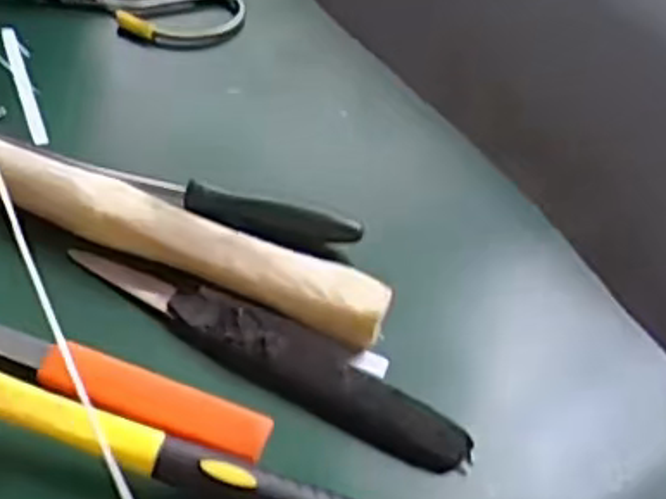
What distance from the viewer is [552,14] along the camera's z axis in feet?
3.417

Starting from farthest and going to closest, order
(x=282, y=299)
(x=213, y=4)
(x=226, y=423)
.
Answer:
(x=213, y=4) → (x=282, y=299) → (x=226, y=423)

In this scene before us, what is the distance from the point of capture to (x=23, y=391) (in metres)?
0.437

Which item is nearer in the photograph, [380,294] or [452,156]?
[380,294]

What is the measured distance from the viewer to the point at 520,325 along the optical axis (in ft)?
1.958

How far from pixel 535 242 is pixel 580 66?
0.487 metres

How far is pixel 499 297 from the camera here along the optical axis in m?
0.607

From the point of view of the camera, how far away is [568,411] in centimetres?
55.9

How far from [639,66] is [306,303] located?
613mm

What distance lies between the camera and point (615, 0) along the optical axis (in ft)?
3.265

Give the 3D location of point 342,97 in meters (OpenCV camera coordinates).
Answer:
(0.005, -0.101, 0.665)

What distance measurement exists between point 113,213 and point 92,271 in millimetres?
35

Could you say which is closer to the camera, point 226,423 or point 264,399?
point 226,423

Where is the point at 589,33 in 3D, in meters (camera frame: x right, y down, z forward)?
(0.251, -0.213, 1.026)

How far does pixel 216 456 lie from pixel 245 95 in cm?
30.8

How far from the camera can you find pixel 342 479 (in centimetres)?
49.4

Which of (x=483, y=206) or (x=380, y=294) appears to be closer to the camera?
(x=380, y=294)

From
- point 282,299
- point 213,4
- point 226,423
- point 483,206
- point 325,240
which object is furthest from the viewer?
point 213,4

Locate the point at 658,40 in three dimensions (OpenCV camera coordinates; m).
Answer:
(0.300, -0.193, 0.975)

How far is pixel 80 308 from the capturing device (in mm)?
519

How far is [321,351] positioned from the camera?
50.2 cm

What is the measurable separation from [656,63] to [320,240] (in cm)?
55.4

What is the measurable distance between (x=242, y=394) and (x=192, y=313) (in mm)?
51
